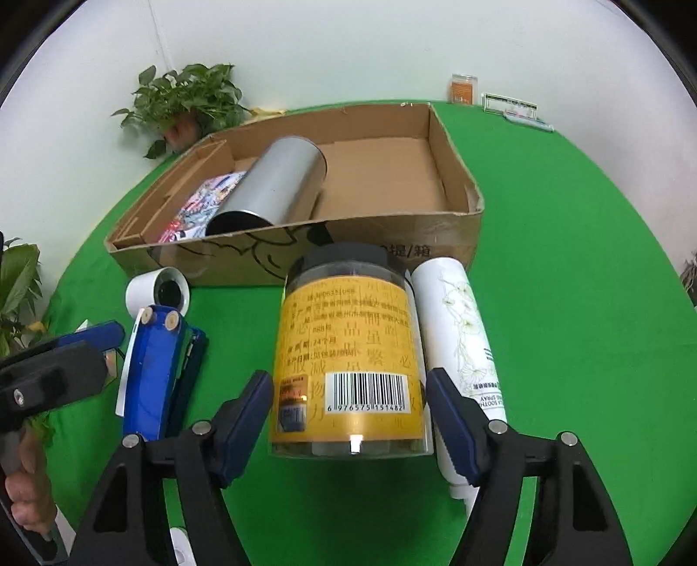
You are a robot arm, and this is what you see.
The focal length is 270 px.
Input: What's the spatial distance between the orange jar at <463, 89> and point <342, 453> (m)? No need to be exact. Digits only.
Output: 0.89
Input: Roughly how far is the white hair dryer at <161, 292> from the silver tin at <275, 187> in the actual scene (m)? No need to be exact. Digits only.
Output: 0.16
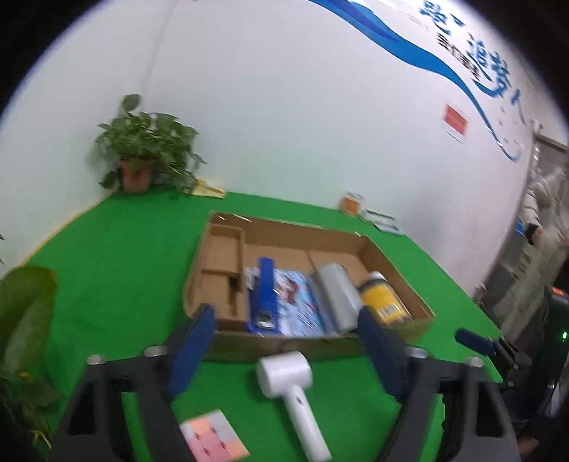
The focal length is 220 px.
Input: What's the spatial distance between the white hair dryer at <294, 389> and the blue stapler at <264, 295> (m)? No need to be exact. Digits only.
Output: 0.16
Input: Roughly how far is point <432, 81> from point <431, 202> in the actual scene (m)? No need to be exact. Digits only.
Output: 0.73
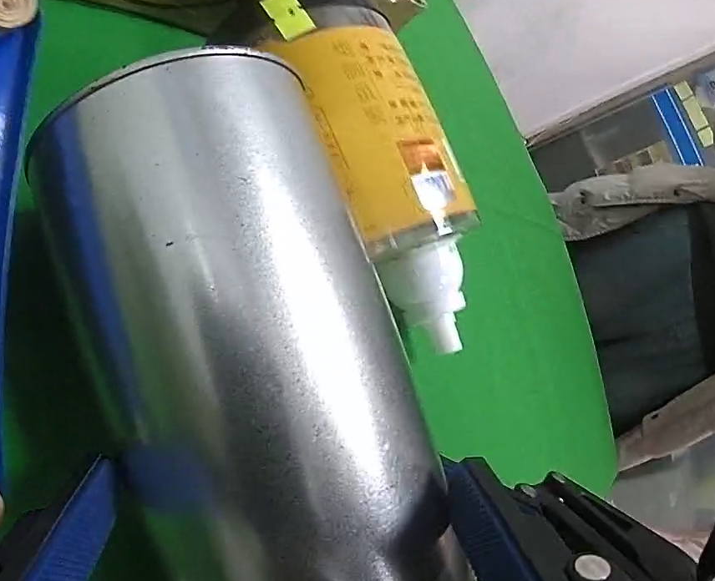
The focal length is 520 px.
Input: What's the spatial distance between the yellow-labelled jar at <379, 102> and point <417, 428> (m)? No need to be exact. Digits only.
Output: 0.11
Input: Roughly how far is the green worktop at <513, 209> from the silver metal can at <245, 342> in the actual scene (m)? No need to be exact. Digits only.
Output: 0.43
